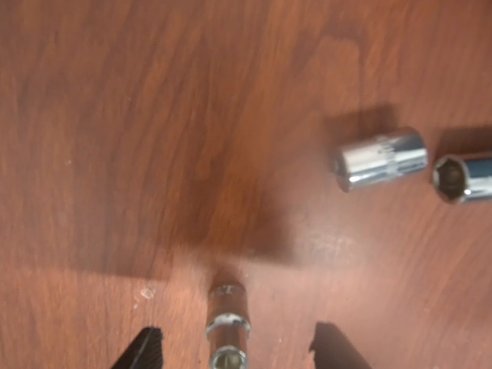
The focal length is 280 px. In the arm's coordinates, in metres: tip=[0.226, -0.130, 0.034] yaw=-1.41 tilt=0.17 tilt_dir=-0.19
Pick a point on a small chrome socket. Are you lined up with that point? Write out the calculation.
Small chrome socket: at (229, 329)
Going straight down, the gripper lands at: (240, 298)
Offset right in the image ≈ -0.005 m
Offset up in the image ≈ -0.004 m
Image right, in the arm's axes = (cos(yaw), sin(yaw)) = (cos(-1.41), sin(-1.41)) = (0.160, -0.987)
Image up, in the arm's axes = (-sin(yaw), cos(yaw)) = (0.987, 0.160)
Move = offset right × image right + offset up × image up = -0.005 × (0.160, -0.987) + (-0.004) × (0.987, 0.160) = (-0.005, 0.004) m
Goal = tip + move = (0.226, -0.130) + (-0.005, 0.004) = (0.221, -0.126) m
Length of the move = √((-0.005)² + 0.004²) = 0.006 m
Lined up (within 0.02 m)? 0.006 < 0.02, so yes
